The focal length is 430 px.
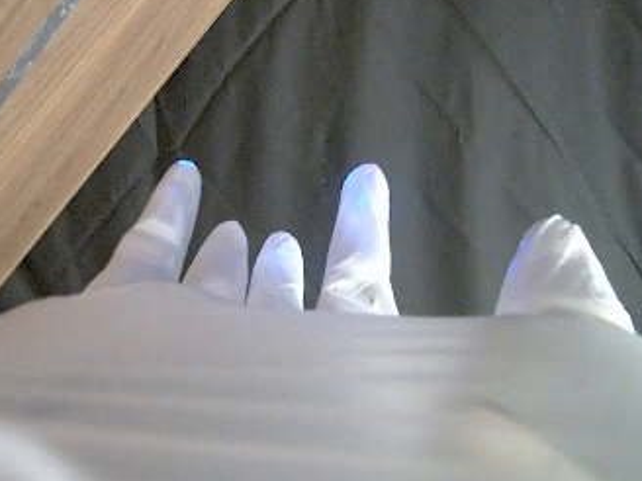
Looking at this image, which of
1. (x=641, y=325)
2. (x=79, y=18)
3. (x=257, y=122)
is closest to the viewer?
(x=79, y=18)

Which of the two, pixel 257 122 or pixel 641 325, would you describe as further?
pixel 641 325

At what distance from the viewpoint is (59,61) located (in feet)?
1.17

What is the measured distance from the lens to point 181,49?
1.761 feet

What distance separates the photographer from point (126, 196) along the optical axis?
0.59 metres

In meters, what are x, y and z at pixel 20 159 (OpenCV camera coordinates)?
(-0.285, -0.070, 0.405)

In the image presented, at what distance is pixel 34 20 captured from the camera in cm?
30.2

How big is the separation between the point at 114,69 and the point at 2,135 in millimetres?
125

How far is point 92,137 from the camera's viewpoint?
1.660ft

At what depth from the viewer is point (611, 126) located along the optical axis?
628 millimetres

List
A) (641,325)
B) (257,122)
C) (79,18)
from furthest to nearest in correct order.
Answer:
(641,325) → (257,122) → (79,18)

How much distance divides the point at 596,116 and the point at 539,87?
91 mm

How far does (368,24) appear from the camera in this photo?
582mm

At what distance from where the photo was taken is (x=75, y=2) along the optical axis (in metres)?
0.32

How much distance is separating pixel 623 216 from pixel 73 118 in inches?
28.62

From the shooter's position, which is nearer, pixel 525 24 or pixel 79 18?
pixel 79 18

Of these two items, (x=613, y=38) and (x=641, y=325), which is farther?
(x=641, y=325)

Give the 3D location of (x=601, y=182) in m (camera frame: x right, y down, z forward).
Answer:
(0.400, -0.075, 0.640)

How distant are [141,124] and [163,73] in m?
0.07

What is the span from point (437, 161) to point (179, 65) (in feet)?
1.20

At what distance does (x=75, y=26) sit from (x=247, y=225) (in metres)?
0.31

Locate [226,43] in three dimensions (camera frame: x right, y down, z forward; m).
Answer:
(-0.123, -0.234, 0.568)

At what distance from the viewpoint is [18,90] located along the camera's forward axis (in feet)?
1.11
